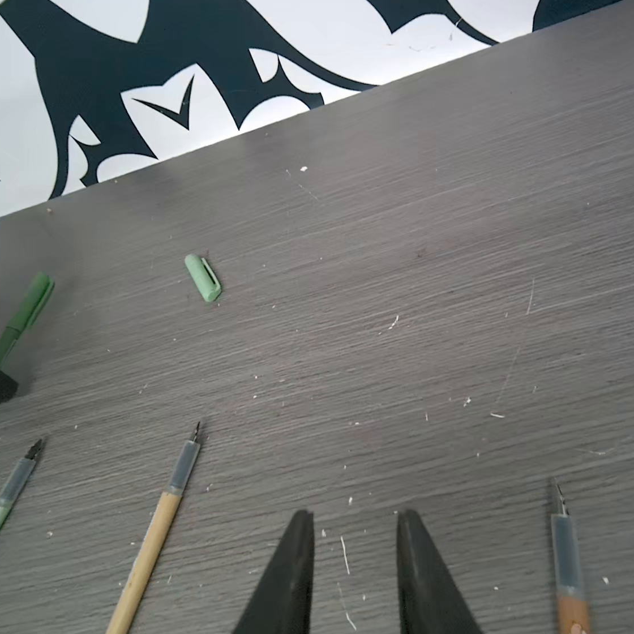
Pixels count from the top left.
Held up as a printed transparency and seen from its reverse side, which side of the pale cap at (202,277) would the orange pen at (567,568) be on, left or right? Left.
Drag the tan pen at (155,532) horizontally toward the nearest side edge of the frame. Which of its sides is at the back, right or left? Right.
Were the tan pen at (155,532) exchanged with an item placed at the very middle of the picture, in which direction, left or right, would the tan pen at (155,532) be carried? Right.
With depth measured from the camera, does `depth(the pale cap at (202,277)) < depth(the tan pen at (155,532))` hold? No.
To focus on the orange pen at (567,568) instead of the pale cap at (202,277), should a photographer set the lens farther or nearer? Nearer.
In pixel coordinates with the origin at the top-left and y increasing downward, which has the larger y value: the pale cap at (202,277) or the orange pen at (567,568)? The orange pen.
